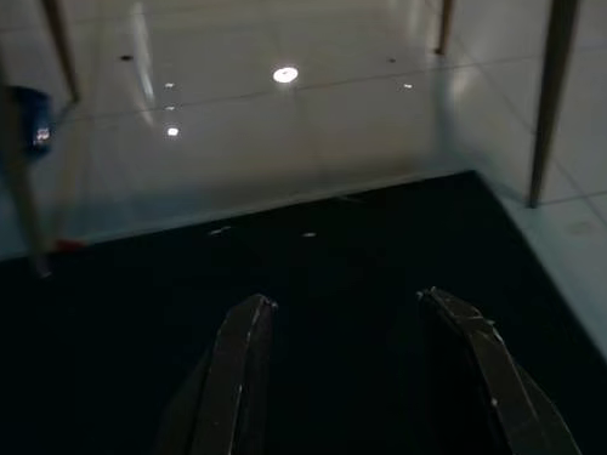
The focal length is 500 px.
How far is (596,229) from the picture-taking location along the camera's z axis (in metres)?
1.005

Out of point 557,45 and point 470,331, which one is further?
point 557,45

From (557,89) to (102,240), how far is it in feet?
2.940

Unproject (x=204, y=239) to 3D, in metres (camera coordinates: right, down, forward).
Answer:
(-0.195, 0.025, 0.990)

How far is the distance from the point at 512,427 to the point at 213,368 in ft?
0.149

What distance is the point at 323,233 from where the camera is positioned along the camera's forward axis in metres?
0.995

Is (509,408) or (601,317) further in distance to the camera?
(601,317)

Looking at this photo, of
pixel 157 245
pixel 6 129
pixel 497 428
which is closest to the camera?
pixel 497 428

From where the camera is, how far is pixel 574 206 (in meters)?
1.045

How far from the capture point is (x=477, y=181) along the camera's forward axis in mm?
1089

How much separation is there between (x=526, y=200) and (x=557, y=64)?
303mm

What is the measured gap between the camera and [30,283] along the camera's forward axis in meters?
0.937

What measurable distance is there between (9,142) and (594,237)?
107.3 centimetres

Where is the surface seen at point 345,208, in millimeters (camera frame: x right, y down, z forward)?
(87, -40, 1038)

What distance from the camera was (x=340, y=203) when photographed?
3.441 ft

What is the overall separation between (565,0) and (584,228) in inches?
17.74

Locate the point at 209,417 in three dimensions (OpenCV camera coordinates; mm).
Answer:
(-14, 27, 71)

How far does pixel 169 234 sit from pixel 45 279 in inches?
9.47

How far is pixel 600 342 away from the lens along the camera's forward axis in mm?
846

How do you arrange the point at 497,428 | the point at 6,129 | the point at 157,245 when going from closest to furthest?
the point at 497,428 → the point at 6,129 → the point at 157,245

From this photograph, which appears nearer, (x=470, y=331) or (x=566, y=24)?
(x=470, y=331)

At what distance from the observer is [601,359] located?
82.6 centimetres

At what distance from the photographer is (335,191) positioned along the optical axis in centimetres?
107.3
